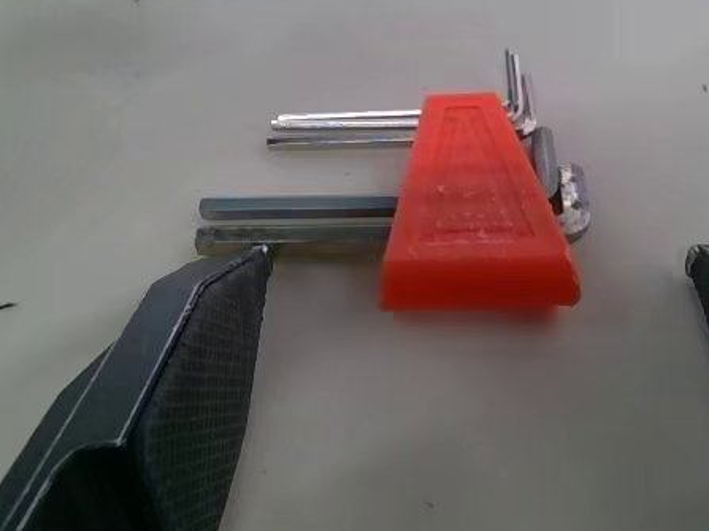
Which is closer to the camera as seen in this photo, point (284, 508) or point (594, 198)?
point (284, 508)

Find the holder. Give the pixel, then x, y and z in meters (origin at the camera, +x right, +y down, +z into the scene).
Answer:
(476, 205), at (0.019, -0.010, 0.098)

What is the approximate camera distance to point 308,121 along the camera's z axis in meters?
0.128

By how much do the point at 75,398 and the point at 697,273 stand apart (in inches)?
3.49

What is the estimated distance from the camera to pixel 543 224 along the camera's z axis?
0.094m

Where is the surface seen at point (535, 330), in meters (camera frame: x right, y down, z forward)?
(0.029, 0.010, 0.099)

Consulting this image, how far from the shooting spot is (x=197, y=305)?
0.077 m

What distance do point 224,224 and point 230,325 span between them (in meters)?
0.033

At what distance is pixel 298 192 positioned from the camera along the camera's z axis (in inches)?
4.65

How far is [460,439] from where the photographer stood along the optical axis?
0.294 ft

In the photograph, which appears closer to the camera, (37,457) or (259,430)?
(37,457)

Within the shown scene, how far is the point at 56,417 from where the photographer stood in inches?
2.48

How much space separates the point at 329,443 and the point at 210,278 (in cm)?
2.9

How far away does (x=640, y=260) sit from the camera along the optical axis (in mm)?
105

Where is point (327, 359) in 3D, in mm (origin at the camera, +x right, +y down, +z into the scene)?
(-4, 15, 99)

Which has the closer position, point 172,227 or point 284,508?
point 284,508

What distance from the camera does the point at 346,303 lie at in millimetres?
104
